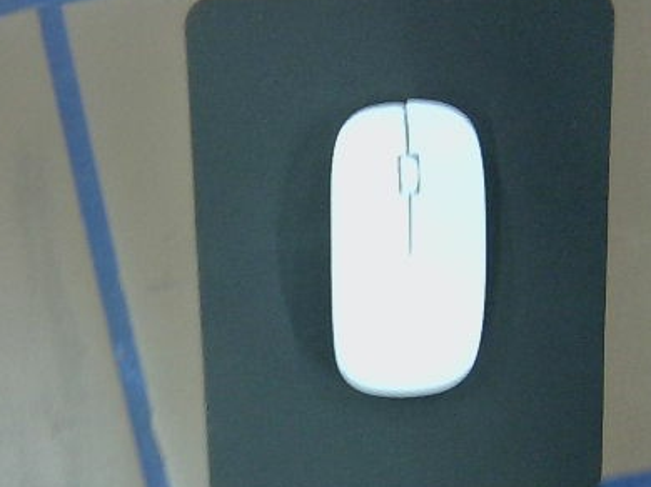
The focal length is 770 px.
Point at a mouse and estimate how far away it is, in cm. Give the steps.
Pixel: (406, 160)
Edges: (408, 100), (408, 396)
Apparent size = 396 - 100 = 296 px
True size ≈ 11.2 cm
Distance = focal length * true size / apparent size = 770 * 11.2 / 296 = 29.1 cm
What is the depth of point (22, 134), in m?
0.302
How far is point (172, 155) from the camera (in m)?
0.304
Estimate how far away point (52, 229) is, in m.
0.307
